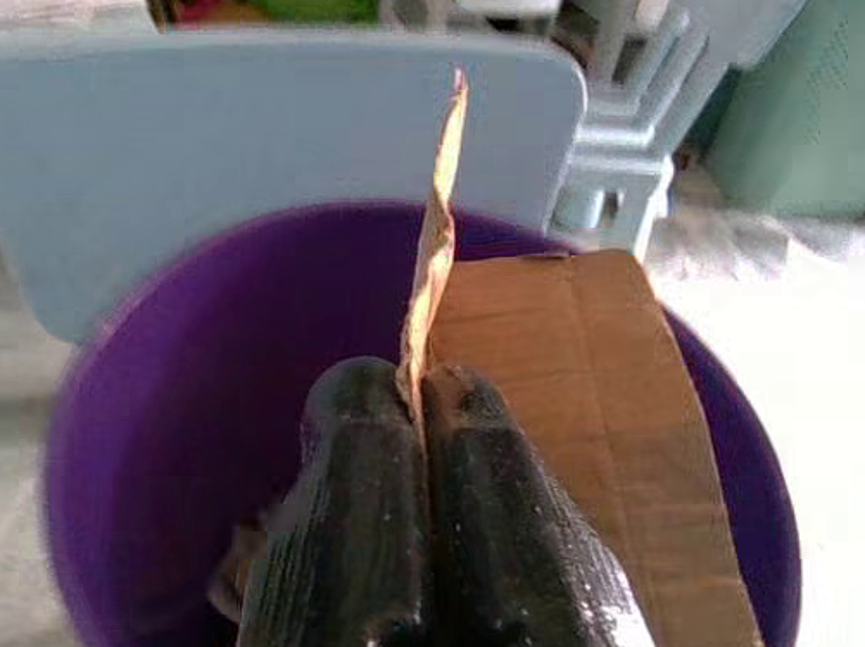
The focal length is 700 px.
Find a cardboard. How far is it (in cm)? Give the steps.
Location: (567, 333)
Edges: (497, 259), (753, 617)
Span in pixels = sqrt((753 - 497)**2 + (617 - 259)**2) = 440 px
Actual span ~ 9.4 cm
Distance from the camera = focal length * actual span / span in pixels = 700 * 9.4 / 440 = 15.0 cm
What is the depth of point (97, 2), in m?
0.85
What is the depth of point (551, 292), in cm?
16.5
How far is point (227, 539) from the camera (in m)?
0.47
